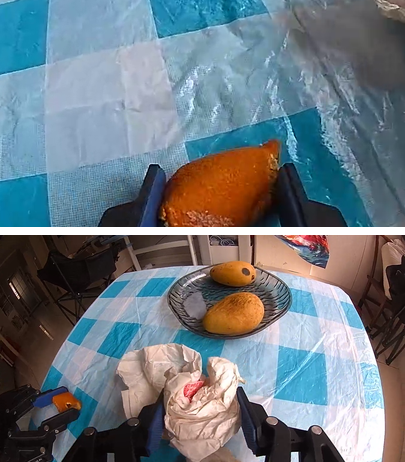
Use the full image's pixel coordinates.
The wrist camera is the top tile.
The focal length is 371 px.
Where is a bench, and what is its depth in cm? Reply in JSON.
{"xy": [101, 77], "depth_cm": 15.4}
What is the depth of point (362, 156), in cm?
13.1
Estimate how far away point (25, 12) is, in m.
0.180
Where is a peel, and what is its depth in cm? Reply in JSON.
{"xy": [218, 206], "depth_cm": 10.7}
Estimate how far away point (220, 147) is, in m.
0.134
